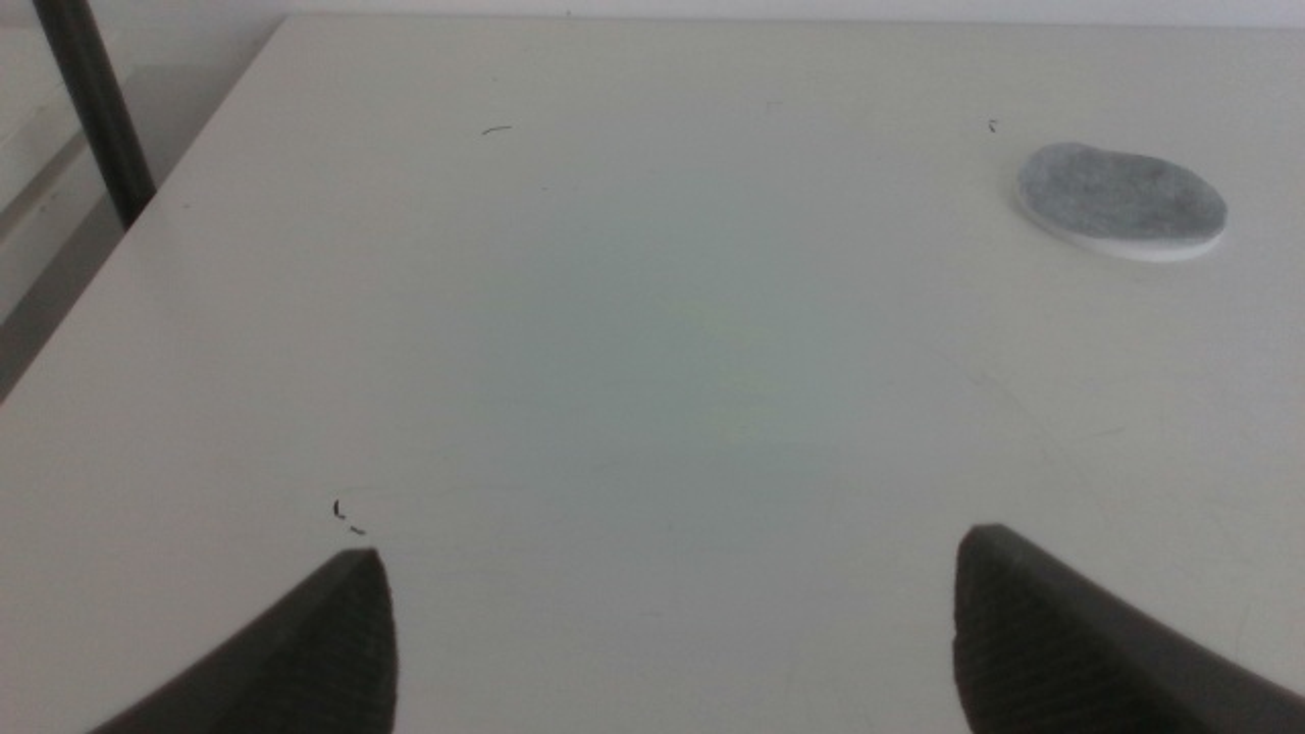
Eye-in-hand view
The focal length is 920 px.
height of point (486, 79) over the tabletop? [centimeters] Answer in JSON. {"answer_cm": 0.0}
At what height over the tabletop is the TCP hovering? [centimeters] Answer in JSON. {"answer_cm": 11.3}
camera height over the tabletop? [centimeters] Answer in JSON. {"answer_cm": 21.5}
